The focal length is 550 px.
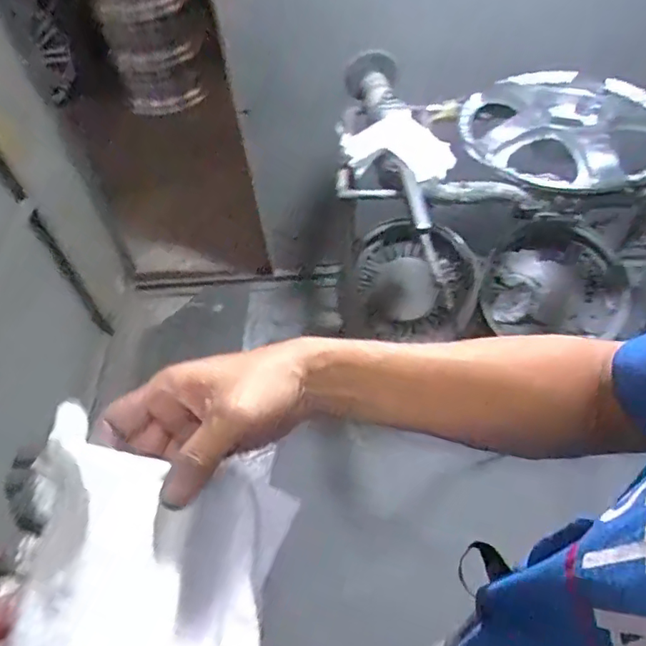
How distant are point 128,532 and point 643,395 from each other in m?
0.335

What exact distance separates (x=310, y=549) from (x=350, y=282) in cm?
76.8

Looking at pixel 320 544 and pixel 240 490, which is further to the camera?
pixel 320 544

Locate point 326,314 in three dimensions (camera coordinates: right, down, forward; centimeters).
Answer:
(1.0, -2.7, 178.2)

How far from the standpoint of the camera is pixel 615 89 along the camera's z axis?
3.751 feet

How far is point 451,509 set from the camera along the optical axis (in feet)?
4.284

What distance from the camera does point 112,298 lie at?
5.400 ft

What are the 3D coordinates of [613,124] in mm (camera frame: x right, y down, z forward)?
(546, -373, 1032)

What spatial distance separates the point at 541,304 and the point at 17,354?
1.338m

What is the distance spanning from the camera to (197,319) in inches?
69.07

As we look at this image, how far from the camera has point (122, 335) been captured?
1.638 m

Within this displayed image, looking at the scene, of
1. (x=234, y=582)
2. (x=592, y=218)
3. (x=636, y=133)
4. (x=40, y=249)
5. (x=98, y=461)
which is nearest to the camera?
(x=98, y=461)

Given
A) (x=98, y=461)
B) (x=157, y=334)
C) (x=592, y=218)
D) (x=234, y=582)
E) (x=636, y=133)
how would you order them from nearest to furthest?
(x=98, y=461) → (x=234, y=582) → (x=636, y=133) → (x=592, y=218) → (x=157, y=334)

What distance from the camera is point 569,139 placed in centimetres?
105.4

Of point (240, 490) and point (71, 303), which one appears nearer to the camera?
point (240, 490)

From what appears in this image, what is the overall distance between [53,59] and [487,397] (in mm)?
2438

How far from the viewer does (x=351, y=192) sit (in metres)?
1.084

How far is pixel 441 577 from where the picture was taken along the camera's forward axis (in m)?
1.317

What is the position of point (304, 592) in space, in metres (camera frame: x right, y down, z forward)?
(-0.044, 0.628, 1.281)

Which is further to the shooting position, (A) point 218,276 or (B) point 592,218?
(A) point 218,276

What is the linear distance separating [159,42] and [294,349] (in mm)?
2015

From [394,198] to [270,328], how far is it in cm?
84.7

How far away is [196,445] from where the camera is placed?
33.6cm
